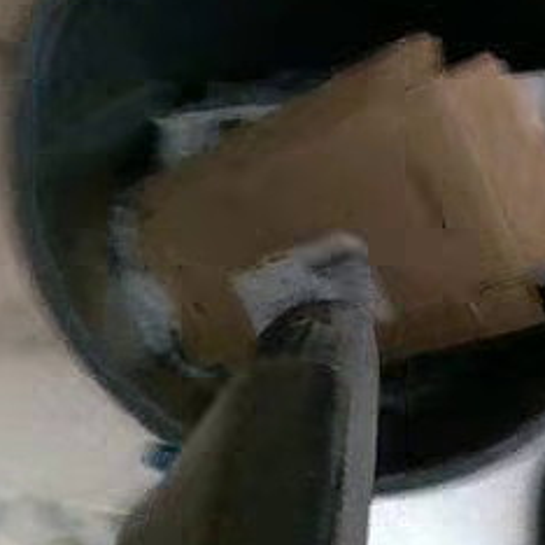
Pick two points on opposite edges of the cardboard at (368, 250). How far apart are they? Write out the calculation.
Physical size ≈ 14.8 cm
Edges: (301, 99), (414, 352)
Size in the image = √((414 - 301)² + (352 - 99)²) = 277 px
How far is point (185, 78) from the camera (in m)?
0.551
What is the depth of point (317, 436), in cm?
7.1
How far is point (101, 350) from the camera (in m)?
0.367
